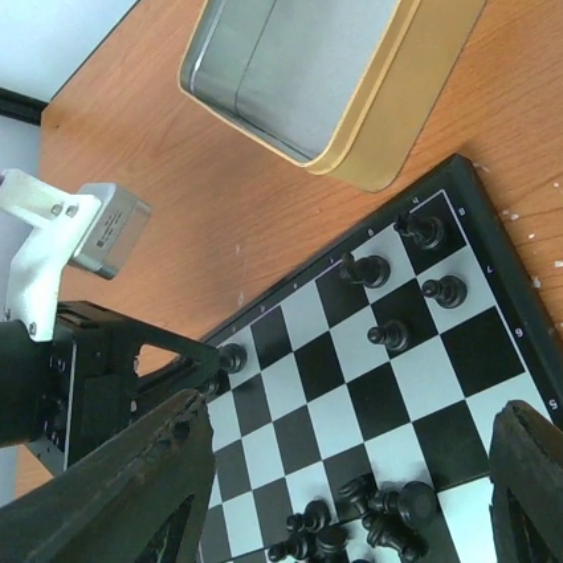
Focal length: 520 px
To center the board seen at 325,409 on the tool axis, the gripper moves 17 millimeters left and 140 millimeters down.
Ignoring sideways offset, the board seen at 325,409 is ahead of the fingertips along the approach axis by 140 millimeters.
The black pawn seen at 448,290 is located 151 millimeters from the end effector's fingertips.
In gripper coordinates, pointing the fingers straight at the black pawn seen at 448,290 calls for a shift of 42 millimeters right and 58 millimeters down.
